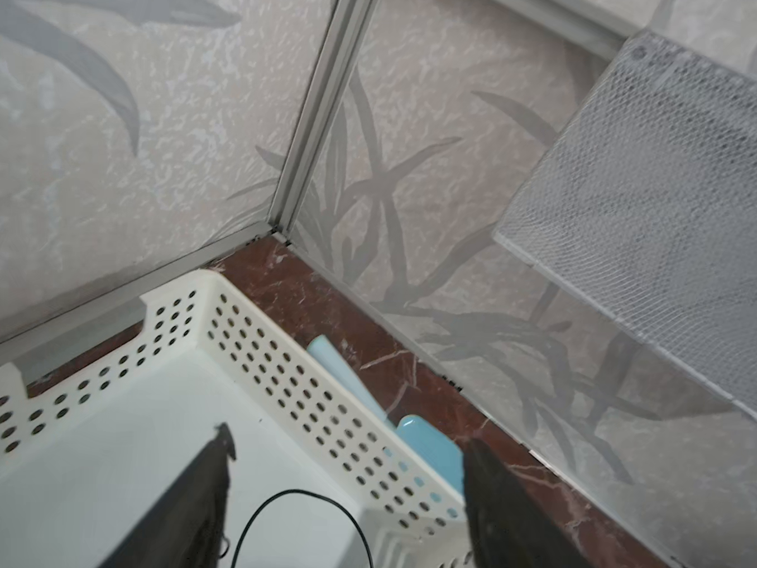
Input: Should the end effector go left or right so it's aligned with the white basket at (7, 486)?
Output: Left.
Input: Forward gap along the gripper's axis between gripper tips and the white basket? Don't use digits.
Output: Nine centimetres.
Input: In the wrist-mounted camera's picture, how far above or below the tool's aim does the white basket appear? Don't use digits.
Output: Down fourteen centimetres.
